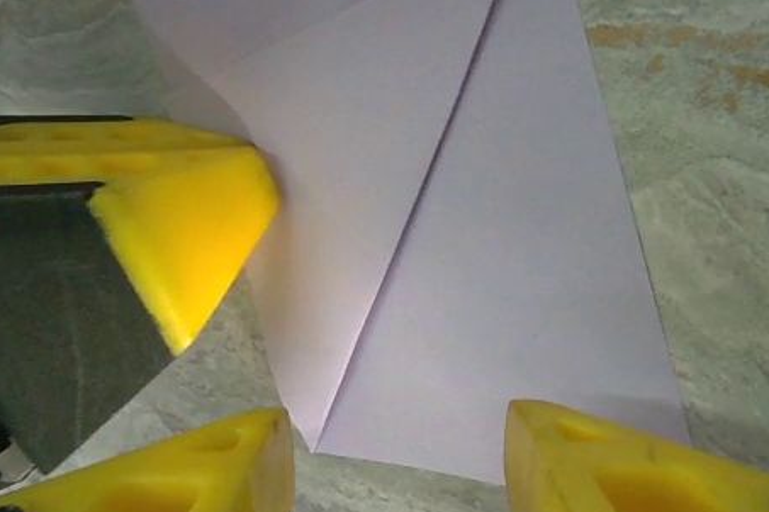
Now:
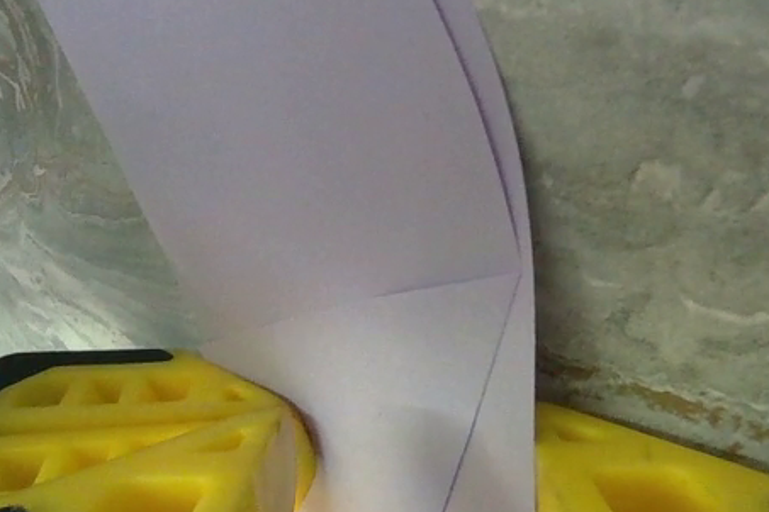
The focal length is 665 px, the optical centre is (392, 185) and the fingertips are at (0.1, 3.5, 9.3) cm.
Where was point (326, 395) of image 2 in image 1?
[293, 132]
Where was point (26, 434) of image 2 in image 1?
out of view
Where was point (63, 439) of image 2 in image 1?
[31, 157]
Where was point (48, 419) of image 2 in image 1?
[13, 146]
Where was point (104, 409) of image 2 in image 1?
[68, 142]
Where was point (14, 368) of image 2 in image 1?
out of view
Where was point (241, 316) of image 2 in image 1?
[208, 56]
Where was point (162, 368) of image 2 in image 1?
[122, 124]
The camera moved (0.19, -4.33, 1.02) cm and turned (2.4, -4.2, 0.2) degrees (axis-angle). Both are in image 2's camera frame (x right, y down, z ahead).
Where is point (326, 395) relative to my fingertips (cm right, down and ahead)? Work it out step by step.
In image 1: (293, 132)
Lens distortion: small
With the camera's turn undone = (293, 132) rotated by (-2.4, 4.2, -0.2) degrees = (342, 161)
Parallax in y = 161 - 395 = -234 px
Pixels from centre = 161 - 185 = -24 px
Depth = (focal length * move down - pixels from centre * move ahead) / parallax = (665 * (-4.33) - (-24) * 1.02) / (-234) = (-2879.45 - (-24.48)) / (-234) = -2854.97 / (-234) = 12.2 cm
Right of the camera = (x - centre x) * depth / focal length = (326 - 392) * 12.2 / 665 = -1.2 cm
Down from the camera = (y - centre y) * depth / focal length = (395 - 185) * 12.2 / 665 = 3.9 cm
Offset = (right, down, depth) - fingertips = (-1.2, 3.9, 12.2) - (0.1, 3.5, 9.3) = (-1.3, 0.4, 2.9) cm
If I closed now, would that point be between the fingertips? no
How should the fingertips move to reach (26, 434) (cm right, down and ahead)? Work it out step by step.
In image 1: out of view, so can't triangulate
Estimated depth ≈ 12.2 cm
Right of the camera = (x - centre x) * depth / focal length = (26 - 392) * 12.2 / 665 = -6.7 cm
Down from the camera = (y - centre y) * depth / focal length = (434 - 185) * 12.2 / 665 = 4.6 cm
Offset = (right, down, depth) - fingertips = (-6.7, 4.6, 12.2) - (0.1, 3.5, 9.3) = (-6.8, 1.1, 2.9) cm
If I closed now, would that point be between the fingertips? no
